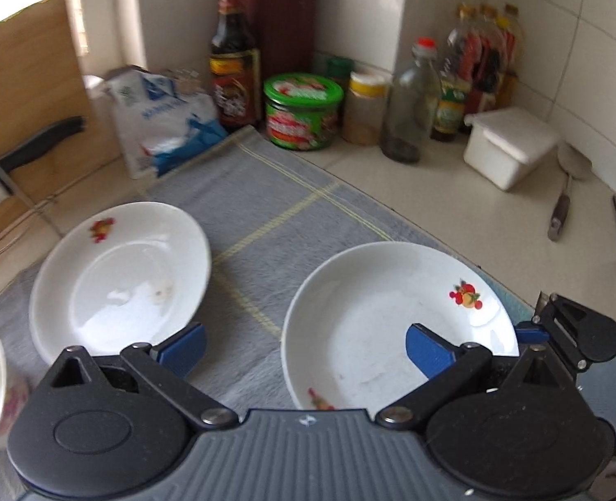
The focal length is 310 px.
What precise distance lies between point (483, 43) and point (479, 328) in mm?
443

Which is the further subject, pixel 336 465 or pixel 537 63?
pixel 537 63

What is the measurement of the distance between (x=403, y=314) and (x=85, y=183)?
43.1 centimetres

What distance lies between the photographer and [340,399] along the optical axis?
197 mm

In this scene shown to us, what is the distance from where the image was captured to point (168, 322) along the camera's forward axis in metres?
0.22

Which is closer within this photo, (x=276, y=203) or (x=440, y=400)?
(x=440, y=400)

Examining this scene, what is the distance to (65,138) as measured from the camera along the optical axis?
9.32 inches

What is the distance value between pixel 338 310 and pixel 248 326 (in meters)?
0.07

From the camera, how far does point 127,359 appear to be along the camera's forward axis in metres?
0.08

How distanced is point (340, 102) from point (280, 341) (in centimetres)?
30.7

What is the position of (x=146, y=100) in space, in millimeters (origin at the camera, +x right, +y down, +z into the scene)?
(-205, -190, 316)

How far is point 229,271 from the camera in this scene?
0.866ft

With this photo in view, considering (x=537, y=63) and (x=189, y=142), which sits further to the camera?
(x=537, y=63)

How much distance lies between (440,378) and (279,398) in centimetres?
15.1

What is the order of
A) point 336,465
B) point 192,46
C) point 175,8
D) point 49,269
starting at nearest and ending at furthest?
point 336,465, point 49,269, point 175,8, point 192,46

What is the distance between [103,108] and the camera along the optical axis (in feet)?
1.02

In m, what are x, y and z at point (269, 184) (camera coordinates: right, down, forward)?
(-0.044, -0.075, 0.344)

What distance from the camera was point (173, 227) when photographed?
265 millimetres

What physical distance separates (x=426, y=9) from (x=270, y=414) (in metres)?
0.49

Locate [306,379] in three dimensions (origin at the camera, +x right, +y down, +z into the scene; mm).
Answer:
(-1, 87, 193)

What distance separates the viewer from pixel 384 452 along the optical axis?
0.05m

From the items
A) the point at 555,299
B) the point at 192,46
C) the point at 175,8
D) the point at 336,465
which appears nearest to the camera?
the point at 336,465

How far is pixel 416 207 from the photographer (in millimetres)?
336
